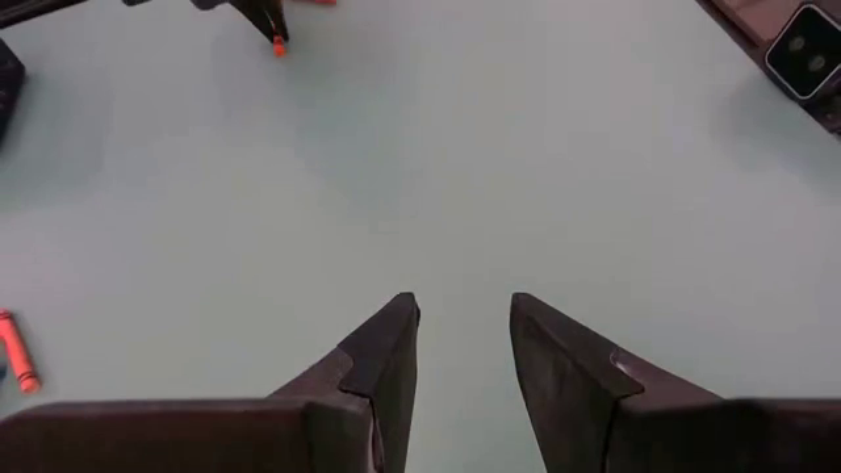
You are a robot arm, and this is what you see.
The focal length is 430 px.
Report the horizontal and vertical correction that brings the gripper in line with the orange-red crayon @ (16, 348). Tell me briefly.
11.6 inches left and 4.6 inches down to line up with the orange-red crayon @ (16, 348).
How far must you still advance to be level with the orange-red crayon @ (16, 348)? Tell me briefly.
The orange-red crayon @ (16, 348) is 6.0 inches ahead.
